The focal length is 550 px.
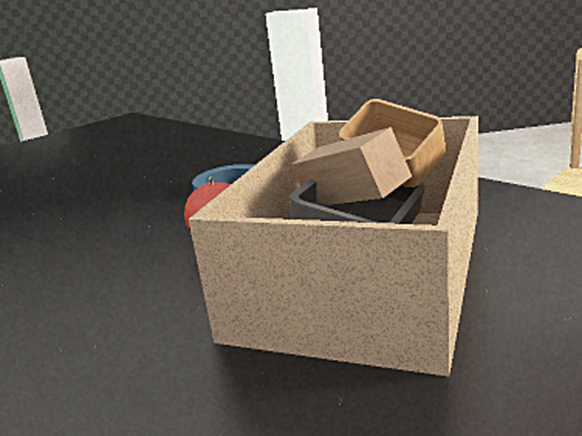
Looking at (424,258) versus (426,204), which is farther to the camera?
(426,204)

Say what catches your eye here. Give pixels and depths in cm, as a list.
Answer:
- block [355, 169]: 50.4 cm

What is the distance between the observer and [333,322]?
432mm

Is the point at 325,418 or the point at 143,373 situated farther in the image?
the point at 143,373

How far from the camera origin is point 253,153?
102.4cm

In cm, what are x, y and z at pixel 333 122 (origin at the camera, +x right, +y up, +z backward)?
(5.2, 11.6, -67.5)

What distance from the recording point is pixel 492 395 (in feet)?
1.284

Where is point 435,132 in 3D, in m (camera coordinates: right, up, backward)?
(0.138, 0.082, -0.528)

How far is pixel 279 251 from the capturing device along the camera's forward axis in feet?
1.385

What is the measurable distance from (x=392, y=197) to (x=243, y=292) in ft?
0.736

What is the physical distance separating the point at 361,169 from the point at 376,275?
13.0 cm

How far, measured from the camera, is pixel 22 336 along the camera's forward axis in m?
0.536

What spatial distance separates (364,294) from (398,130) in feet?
0.802

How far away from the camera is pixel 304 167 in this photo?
0.560 metres

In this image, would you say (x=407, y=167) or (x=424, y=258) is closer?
(x=424, y=258)

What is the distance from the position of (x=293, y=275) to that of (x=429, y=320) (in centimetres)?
10.6

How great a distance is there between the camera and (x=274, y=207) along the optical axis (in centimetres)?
58.2

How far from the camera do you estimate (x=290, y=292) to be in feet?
1.427
